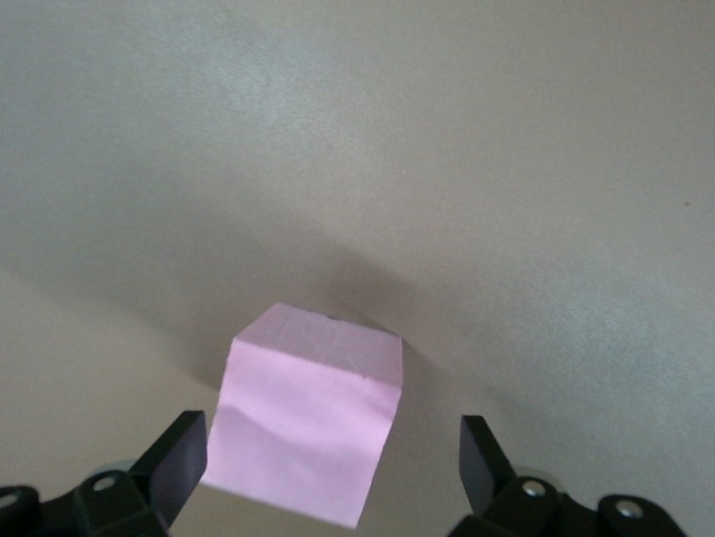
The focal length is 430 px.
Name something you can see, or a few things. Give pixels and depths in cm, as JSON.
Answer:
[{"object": "pink block", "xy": [307, 430], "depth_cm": 15.6}]

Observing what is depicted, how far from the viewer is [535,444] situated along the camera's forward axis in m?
0.213

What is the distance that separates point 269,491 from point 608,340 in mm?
164

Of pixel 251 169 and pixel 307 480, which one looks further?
pixel 251 169

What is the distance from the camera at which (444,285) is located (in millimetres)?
204

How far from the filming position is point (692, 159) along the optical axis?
0.612 feet

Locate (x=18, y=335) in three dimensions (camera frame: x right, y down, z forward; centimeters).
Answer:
(-17.9, 3.2, 22.5)

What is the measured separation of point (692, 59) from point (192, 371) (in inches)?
10.54

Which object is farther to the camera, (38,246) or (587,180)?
(38,246)

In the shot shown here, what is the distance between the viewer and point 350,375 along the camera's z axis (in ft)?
0.498

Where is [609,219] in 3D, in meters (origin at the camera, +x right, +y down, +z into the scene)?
(0.112, -0.024, 0.193)

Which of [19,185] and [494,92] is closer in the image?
[494,92]

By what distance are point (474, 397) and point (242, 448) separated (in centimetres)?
11.2

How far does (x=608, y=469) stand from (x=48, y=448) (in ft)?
0.965

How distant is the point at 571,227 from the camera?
7.68 inches

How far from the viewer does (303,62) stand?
192 millimetres

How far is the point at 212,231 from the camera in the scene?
208 mm

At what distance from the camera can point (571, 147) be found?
0.621 ft
